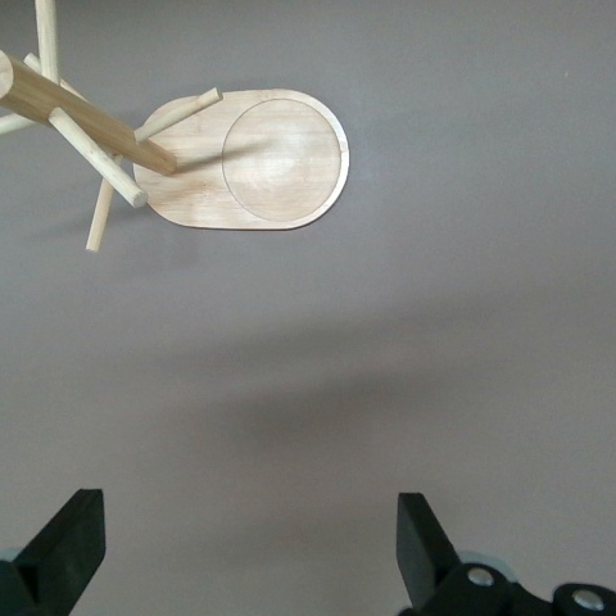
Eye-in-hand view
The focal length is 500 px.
For the fingertips to be even with the rack at pixel x=254, y=161, the arm must advance 35 cm.
Measured in the wrist cam image, the rack at pixel x=254, y=161's vertical distance from the end effector's aim line is 19 cm up.
